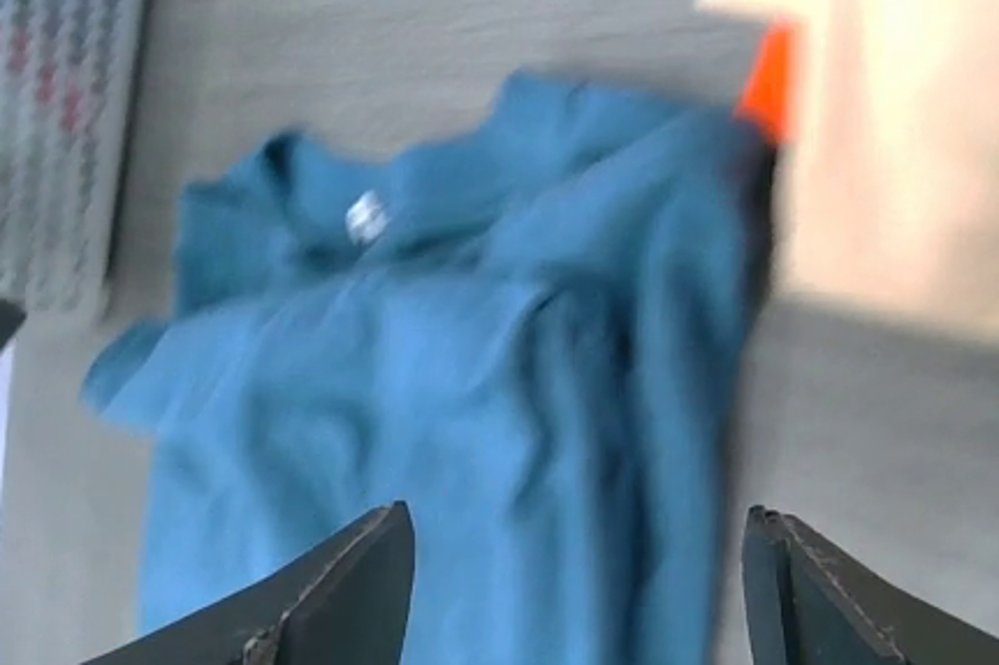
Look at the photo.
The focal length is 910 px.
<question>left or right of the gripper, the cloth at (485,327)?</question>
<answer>left</answer>
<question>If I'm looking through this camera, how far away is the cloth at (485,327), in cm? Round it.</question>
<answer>22 centimetres</answer>
